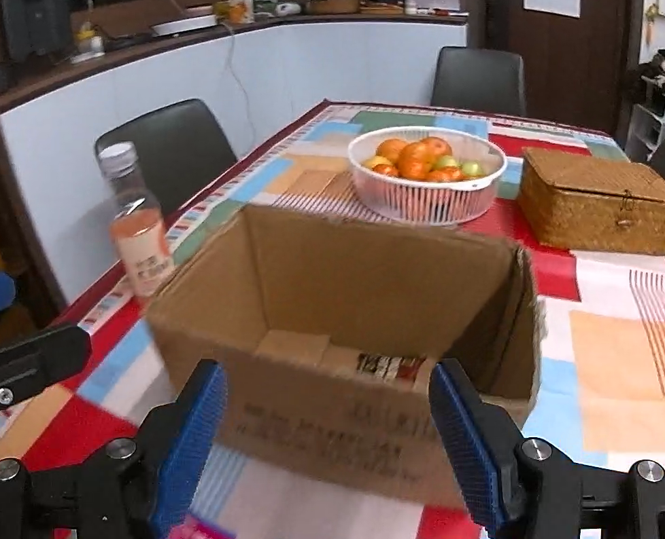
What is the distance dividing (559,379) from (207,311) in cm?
33.3

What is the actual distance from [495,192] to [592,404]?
363 mm

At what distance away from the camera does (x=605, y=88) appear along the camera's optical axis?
1911 millimetres

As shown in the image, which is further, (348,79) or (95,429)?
(348,79)

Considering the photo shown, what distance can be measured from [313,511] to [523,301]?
217mm

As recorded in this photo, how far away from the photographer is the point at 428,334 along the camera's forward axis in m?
0.36

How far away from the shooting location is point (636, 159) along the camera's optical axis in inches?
70.39

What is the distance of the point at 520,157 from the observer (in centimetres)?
82.9

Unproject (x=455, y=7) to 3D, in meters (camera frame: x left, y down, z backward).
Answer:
(-0.634, -1.328, -1.767)

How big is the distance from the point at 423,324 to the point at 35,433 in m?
0.40

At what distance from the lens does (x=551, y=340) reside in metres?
0.40

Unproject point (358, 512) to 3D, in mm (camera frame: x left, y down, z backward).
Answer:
(-20, 184, -279)

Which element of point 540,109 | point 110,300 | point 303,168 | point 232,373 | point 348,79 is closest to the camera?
point 232,373

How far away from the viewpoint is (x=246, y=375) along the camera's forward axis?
23.4cm

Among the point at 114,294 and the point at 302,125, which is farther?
the point at 302,125

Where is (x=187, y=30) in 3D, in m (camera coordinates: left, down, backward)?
(0.525, -0.862, -1.275)

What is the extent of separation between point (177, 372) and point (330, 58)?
1992 mm

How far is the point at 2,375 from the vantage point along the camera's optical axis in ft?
0.30

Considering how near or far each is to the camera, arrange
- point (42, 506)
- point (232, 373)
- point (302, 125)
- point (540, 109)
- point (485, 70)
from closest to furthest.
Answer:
point (42, 506), point (232, 373), point (302, 125), point (485, 70), point (540, 109)

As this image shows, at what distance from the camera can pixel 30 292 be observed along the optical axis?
3.406 ft

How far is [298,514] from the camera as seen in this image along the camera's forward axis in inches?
11.00

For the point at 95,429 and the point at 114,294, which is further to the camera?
the point at 114,294

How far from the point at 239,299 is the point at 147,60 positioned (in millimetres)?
1122
